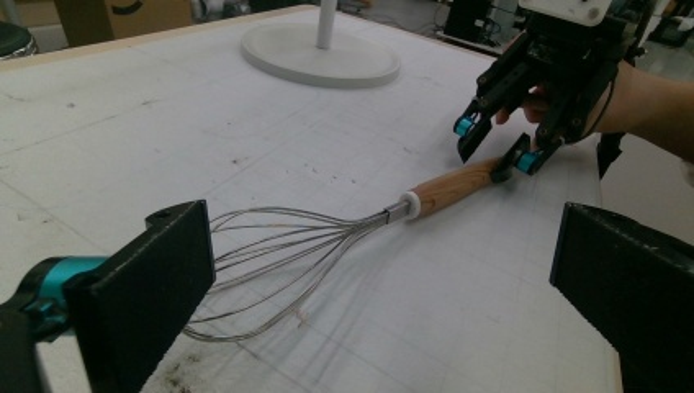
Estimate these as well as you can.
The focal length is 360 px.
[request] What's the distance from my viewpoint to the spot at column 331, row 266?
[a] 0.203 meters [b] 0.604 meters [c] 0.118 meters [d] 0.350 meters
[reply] a
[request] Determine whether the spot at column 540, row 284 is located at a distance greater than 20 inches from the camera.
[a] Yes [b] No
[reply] b
